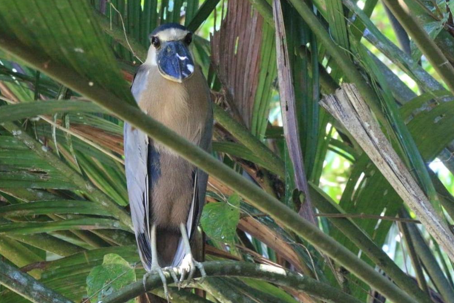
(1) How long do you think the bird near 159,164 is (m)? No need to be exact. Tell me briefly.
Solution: It's about 0.5 m long.
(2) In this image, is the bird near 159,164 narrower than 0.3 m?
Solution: Yes
